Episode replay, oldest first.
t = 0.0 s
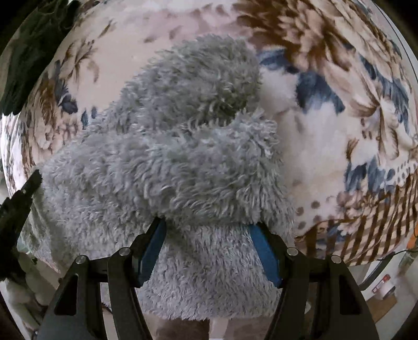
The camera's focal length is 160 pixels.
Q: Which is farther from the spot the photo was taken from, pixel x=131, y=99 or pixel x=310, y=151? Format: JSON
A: {"result": "pixel x=310, y=151"}
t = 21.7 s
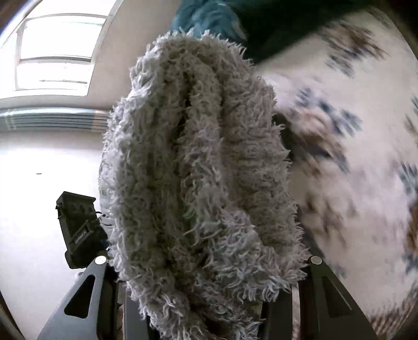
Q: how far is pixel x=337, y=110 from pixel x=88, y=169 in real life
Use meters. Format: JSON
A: {"result_m": 2.47}
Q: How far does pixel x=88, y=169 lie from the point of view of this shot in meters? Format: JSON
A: {"result_m": 1.80}
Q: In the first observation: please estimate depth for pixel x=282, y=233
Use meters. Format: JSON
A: {"result_m": 0.10}
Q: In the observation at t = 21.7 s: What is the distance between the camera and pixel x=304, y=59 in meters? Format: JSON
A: {"result_m": 0.21}
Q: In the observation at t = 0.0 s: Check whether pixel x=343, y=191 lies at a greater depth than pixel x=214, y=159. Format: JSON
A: {"result": true}
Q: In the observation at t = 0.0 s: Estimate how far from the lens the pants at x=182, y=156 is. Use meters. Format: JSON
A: {"result_m": 0.09}
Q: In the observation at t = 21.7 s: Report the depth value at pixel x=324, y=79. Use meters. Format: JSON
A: {"result_m": 0.20}
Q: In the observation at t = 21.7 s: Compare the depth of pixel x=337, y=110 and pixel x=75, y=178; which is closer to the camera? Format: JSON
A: {"result": "pixel x=337, y=110"}
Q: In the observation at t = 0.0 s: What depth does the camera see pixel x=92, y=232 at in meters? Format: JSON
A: {"result_m": 0.12}
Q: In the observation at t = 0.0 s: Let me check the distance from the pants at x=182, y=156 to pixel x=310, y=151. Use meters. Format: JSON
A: {"result_m": 0.12}
